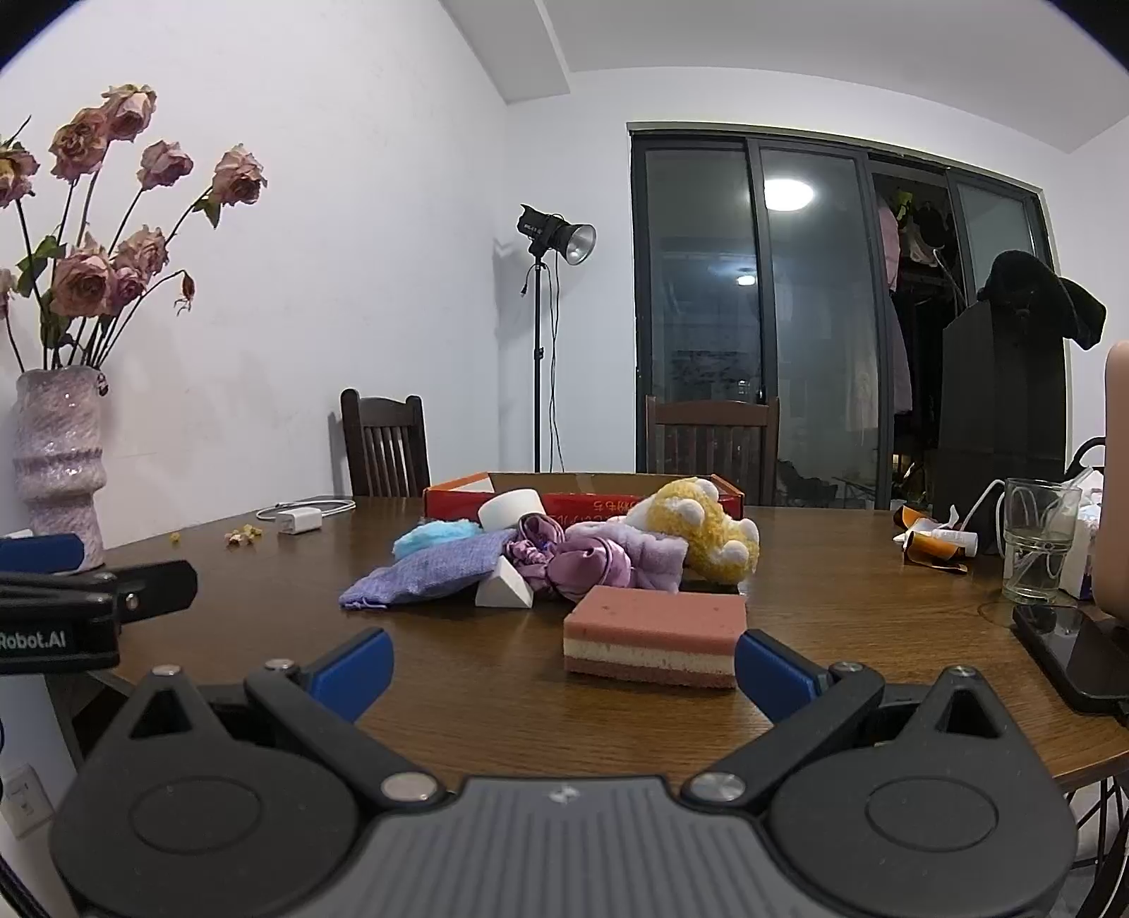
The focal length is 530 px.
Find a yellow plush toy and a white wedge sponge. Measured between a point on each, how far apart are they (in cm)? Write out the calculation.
Yellow plush toy: pixel (706, 530), depth ~ 40.8 cm
White wedge sponge: pixel (503, 592), depth ~ 38.3 cm
Difference across the image ~ 16.4 cm
Depth difference = 40.8 - 38.3 = 2.5 cm
Straight-line distance = sqrt(difference across the image**2 + depth difference**2) = sqrt(16.4**2 + 2.5**2) = 16.6 cm
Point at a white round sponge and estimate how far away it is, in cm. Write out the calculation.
Position in the image: (512, 509)
Edges: (479, 522), (539, 498)
Size in the image = sqrt((539 - 479)**2 + (522 - 498)**2) = 65 px
True size ~ 5.9 cm
Depth = focal length * true size / size in the image = 530 * 5.9 / 65 = 48.1 cm
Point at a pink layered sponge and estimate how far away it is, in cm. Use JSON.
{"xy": [657, 636], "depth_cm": 26.6}
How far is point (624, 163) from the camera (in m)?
2.006
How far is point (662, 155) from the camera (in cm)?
207.2
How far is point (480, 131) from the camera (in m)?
1.767
